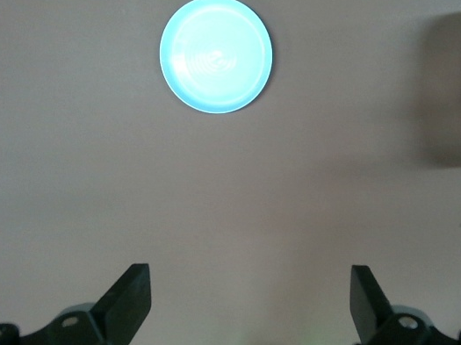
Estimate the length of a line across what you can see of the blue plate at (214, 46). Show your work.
Actual span ≈ 18.4 cm
Opposite edges: (160, 54), (271, 54)
Span in the image = 271 - 160 = 111 px
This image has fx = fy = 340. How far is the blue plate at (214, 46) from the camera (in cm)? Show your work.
Distance from the camera = focal length · actual span / span in the image = 340 · 18.4 / 111 = 56.4 cm
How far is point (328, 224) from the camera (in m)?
0.627
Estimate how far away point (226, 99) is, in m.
0.580
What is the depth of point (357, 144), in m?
0.594
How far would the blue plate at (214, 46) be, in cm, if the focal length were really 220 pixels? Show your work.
Distance from the camera = focal length · actual span / span in the image = 220 · 18.4 / 111 = 36.5 cm
